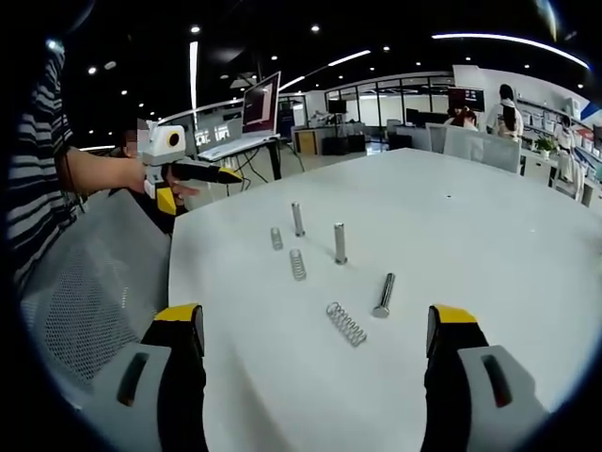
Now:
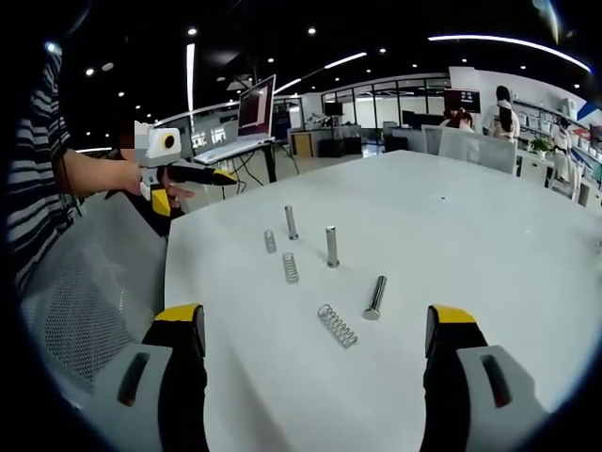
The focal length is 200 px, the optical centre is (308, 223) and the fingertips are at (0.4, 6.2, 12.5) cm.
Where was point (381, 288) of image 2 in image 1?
[389, 286]
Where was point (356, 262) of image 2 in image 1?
[364, 259]
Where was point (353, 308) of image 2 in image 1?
[362, 306]
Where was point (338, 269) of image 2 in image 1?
[346, 266]
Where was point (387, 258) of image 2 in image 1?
[394, 255]
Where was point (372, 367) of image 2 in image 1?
[381, 366]
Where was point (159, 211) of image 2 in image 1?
[164, 209]
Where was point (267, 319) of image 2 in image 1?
[274, 317]
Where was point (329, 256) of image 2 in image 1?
[337, 253]
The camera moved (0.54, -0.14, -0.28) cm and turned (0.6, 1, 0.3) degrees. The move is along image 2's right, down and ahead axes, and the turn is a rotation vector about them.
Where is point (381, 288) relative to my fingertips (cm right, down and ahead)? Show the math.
Same point in image 1: (389, 286)
Lens distortion: small
With the camera's turn undone = (389, 286) rotated by (-0.6, -1, -0.3) degrees = (386, 287)
Shift in x = 386 − 381 = 5 px, too small to triangulate
Estimated depth ≈ 21.0 cm
Right of the camera ≈ 8.3 cm
Down from the camera ≈ 7.5 cm
From the fingertips = (right, down, depth) − fingertips = (8.3, 7.5, 21.0) − (0.4, 6.2, 12.5) = (7.9, 1.3, 8.5) cm
Between the fingers? no
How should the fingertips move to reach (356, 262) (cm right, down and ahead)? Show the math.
Same point in image 1: (364, 259)
Lens distortion: small
With the camera's turn undone = (364, 259) rotated by (-0.6, -1, -0.3) degrees = (361, 261)
Shift in x = 361 − 356 = 5 px, too small to triangulate
Estimated depth ≈ 26.7 cm
Right of the camera ≈ 6.7 cm
Down from the camera ≈ 5.4 cm
From the fingertips = (right, down, depth) − fingertips = (6.7, 5.4, 26.7) − (0.4, 6.2, 12.5) = (6.3, -0.8, 14.2) cm
Between the fingers? no
